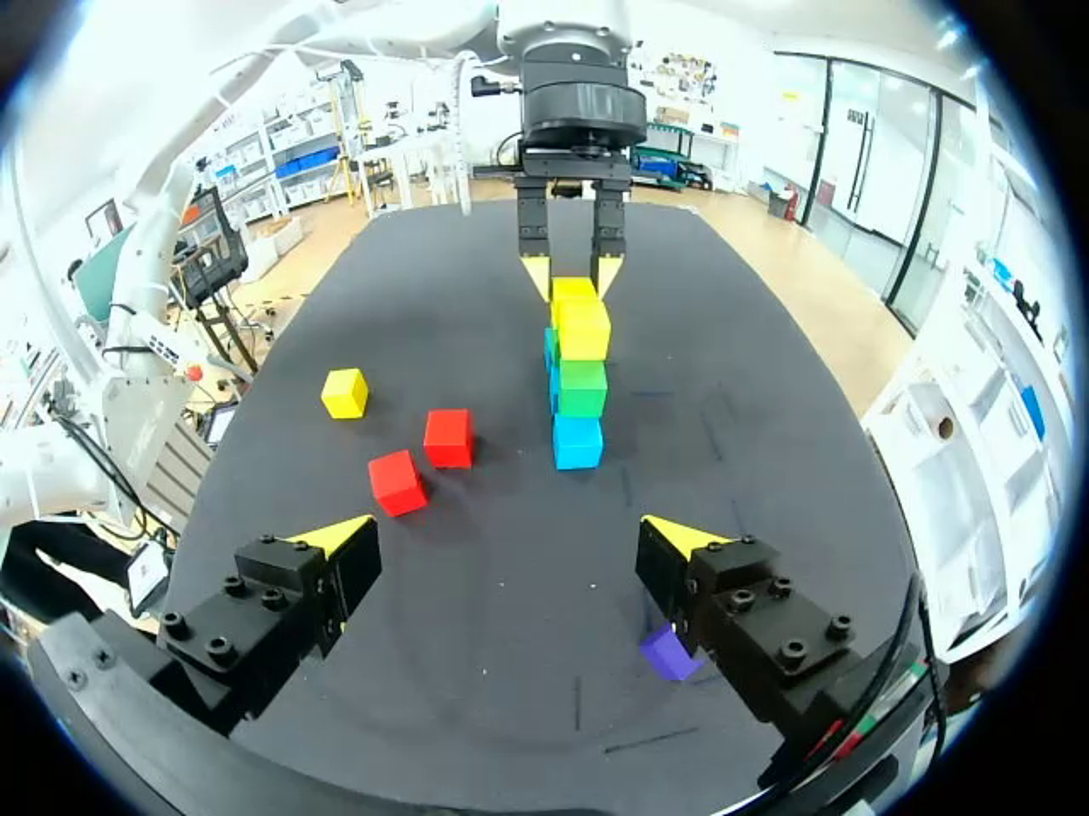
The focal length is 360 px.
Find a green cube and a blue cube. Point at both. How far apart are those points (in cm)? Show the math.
Green cube: pixel (584, 386), depth ≈ 22.8 cm
Blue cube: pixel (575, 434), depth ≈ 23.8 cm
Gap in the image plane ≈ 3.2 cm
Depth gap = 23.8 − 22.8 = 1.0 cm
Total distance = √(gap in the image plane² + depth gap²) = √(3.2² + 1.0²) = 3.4 cm
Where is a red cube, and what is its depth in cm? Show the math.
Location: (448, 437)
Edge pixels: (448, 410), (448, 466)
Apparent span = 466 − 410 = 56 px
Actual span ≈ 4.0 cm
Depth = focal length × actual span ÷ apparent span = 360 × 4.0 ÷ 56 = 25.7 cm
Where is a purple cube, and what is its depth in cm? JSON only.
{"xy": [664, 650], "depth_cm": 14.1}
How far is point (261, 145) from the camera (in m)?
2.770
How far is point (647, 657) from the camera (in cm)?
16.1
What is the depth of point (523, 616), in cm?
18.6
